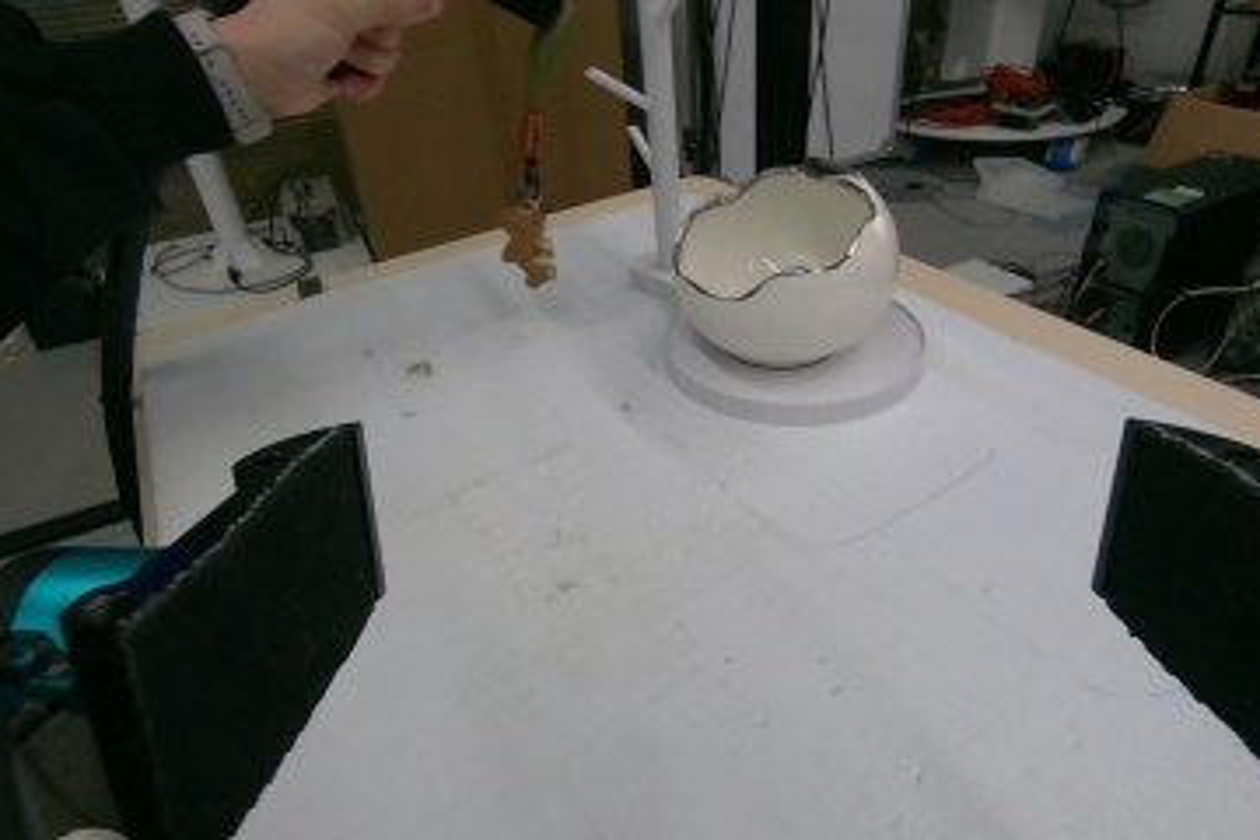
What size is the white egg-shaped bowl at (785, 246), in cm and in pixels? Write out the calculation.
Actual span ≈ 13.2 cm
Opposite edges: (673, 267), (897, 267)
Span in pixels = 897 - 673 = 224 px
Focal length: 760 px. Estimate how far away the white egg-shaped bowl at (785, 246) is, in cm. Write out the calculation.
Depth = focal length · actual span / span in pixels = 760 · 13.2 / 224 = 44.8 cm
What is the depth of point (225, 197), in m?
1.642
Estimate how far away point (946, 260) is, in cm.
214.2
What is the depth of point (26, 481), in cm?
162.8
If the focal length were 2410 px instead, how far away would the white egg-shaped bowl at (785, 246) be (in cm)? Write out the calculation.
Depth = focal length · actual span / span in pixels = 2410 · 13.2 / 224 = 142.0 cm
